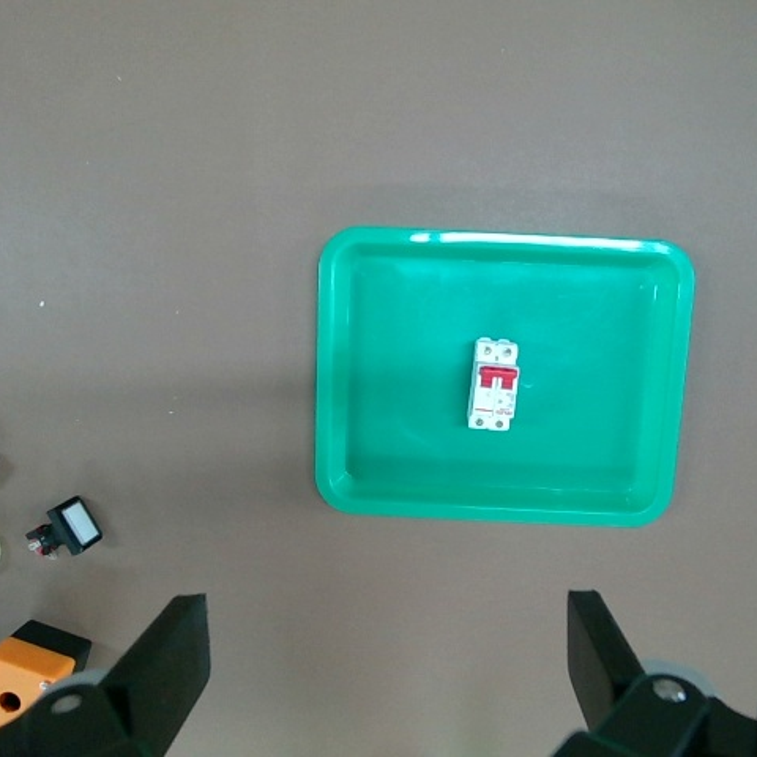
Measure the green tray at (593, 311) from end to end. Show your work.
True size ≈ 33.0 cm
Endpoints: (318, 368), (682, 385)
Size in pixels = sqrt((682 - 318)^2 + (385 - 368)^2) = 364 px
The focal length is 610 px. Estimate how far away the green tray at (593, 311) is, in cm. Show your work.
Distance from the camera = focal length * true size / size in pixels = 610 * 33.0 / 364 = 55.3 cm
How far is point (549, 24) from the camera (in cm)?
52.8
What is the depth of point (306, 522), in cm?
60.2
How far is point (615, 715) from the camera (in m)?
0.099
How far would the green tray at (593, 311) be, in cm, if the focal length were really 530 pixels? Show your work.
Distance from the camera = focal length * true size / size in pixels = 530 * 33.0 / 364 = 48.0 cm
